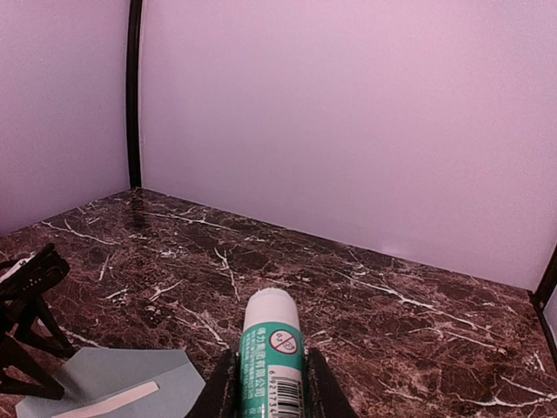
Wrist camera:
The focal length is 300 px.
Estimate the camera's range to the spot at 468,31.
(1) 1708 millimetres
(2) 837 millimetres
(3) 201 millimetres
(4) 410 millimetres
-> 4
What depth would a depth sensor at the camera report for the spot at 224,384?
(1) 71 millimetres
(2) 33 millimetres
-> 1
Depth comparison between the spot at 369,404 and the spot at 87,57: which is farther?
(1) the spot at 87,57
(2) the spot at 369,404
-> 1
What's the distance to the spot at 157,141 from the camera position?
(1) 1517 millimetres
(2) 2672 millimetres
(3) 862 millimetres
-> 3
